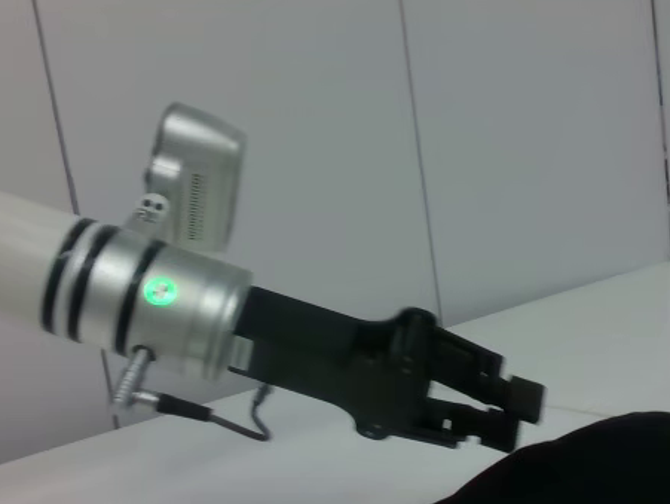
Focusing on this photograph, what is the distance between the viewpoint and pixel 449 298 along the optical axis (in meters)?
1.05

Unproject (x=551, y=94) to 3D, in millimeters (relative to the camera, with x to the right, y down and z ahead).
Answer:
(271, -196, 1129)

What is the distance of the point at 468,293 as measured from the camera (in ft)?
3.51

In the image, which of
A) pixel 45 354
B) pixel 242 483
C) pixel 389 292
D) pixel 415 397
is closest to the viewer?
pixel 415 397

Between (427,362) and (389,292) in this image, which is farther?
(389,292)

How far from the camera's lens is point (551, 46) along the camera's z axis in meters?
1.13

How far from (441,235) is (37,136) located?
0.46m

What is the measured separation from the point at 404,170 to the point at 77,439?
452 millimetres

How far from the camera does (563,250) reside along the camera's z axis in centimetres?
114.9

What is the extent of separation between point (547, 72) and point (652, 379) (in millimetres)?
545

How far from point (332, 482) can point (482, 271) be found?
0.56m

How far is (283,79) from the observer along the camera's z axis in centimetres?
93.0

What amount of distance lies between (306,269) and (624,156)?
0.50 meters

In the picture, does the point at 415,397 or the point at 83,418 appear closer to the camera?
the point at 415,397

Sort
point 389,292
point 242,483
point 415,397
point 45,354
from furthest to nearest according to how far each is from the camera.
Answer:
point 389,292 > point 45,354 > point 242,483 > point 415,397

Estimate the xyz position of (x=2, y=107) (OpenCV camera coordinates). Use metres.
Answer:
(-0.283, -0.122, 0.785)

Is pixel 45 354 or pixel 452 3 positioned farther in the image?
pixel 452 3

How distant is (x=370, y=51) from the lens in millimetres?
986

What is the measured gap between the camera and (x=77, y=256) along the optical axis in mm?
419

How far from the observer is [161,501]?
577mm

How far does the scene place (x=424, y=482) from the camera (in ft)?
1.76

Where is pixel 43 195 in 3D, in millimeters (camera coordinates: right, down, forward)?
(-255, -49, 804)

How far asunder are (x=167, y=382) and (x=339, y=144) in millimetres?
310
